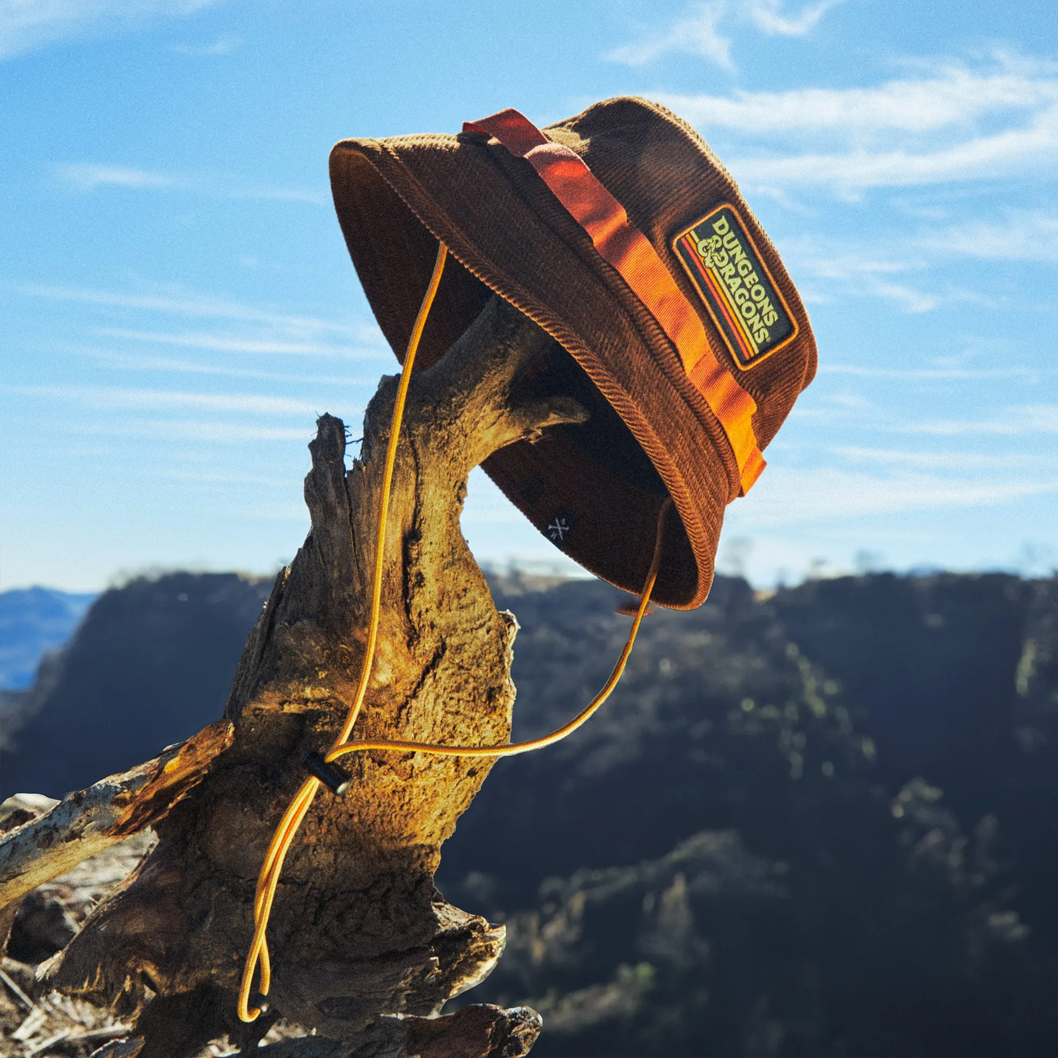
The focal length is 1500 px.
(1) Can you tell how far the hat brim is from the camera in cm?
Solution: 68.9 cm
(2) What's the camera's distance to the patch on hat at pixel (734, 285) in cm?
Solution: 75.4 cm
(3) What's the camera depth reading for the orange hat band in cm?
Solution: 70.7 cm
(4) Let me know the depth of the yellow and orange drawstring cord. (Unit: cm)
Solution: 75.2 cm
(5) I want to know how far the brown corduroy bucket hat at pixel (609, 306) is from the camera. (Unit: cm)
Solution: 69.9 cm
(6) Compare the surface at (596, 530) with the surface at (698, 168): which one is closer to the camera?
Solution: the surface at (698, 168)
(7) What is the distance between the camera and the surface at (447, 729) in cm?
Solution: 83.3 cm
